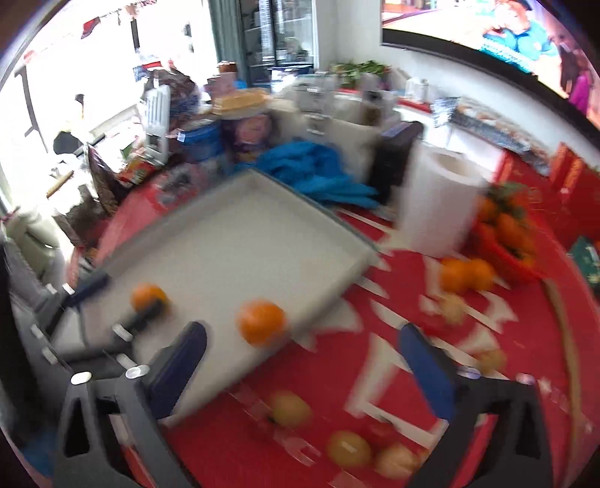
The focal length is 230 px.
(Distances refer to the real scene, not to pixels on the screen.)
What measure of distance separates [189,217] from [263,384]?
0.216 meters

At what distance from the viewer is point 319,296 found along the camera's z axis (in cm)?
20.6

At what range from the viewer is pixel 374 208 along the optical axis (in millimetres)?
273

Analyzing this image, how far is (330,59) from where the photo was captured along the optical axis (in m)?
1.408

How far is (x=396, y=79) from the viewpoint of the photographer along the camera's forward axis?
1245mm

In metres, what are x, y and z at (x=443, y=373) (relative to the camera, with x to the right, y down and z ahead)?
(0.051, 0.042, 0.064)

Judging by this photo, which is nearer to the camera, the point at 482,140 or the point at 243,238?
the point at 243,238

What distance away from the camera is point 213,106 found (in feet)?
0.842

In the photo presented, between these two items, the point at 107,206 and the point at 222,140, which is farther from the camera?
the point at 107,206

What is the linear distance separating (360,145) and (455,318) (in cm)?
21.1

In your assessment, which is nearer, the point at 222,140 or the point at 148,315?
the point at 148,315

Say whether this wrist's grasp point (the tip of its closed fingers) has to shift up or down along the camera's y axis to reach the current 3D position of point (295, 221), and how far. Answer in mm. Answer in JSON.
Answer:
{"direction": "up", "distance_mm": 77}

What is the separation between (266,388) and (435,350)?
0.131 metres

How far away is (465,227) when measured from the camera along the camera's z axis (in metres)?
0.198

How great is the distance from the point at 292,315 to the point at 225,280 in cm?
7.7

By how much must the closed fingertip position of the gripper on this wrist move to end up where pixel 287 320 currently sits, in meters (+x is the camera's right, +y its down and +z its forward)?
(-0.012, 0.011, 0.038)

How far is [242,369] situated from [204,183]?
0.255m

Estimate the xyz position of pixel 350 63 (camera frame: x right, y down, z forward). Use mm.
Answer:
(397, -1607, 1397)

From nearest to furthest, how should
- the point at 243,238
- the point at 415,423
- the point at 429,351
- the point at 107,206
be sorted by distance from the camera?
the point at 429,351
the point at 415,423
the point at 243,238
the point at 107,206

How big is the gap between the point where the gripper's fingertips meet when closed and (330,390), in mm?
74

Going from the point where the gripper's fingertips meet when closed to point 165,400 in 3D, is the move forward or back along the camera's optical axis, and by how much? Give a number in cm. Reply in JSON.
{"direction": "back", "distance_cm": 6.8}

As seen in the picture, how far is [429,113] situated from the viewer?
3.683ft

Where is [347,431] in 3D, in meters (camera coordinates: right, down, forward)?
(0.033, 0.129, 0.132)

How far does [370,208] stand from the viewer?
0.890 ft

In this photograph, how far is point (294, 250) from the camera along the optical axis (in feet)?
0.791

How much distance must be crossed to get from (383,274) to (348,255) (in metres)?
0.042

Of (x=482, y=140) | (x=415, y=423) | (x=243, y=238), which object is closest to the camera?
(x=415, y=423)
